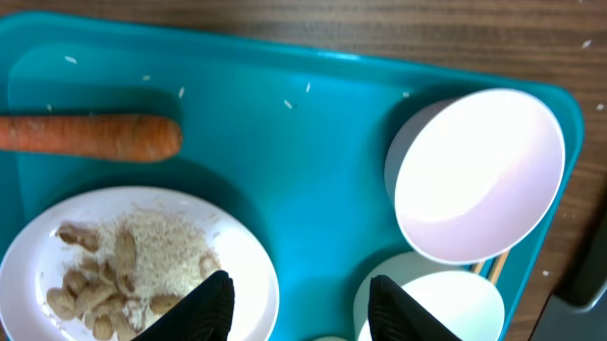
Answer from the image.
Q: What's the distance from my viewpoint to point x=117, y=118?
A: I'd say 18.9 cm.
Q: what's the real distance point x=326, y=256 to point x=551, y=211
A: The distance is about 19.2 cm.
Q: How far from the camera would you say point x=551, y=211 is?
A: It's about 27.5 cm away.
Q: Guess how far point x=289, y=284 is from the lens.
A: Estimated at 27.2 cm.
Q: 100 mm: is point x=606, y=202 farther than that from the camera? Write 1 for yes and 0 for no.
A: 1
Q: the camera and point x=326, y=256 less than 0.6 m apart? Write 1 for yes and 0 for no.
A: 1
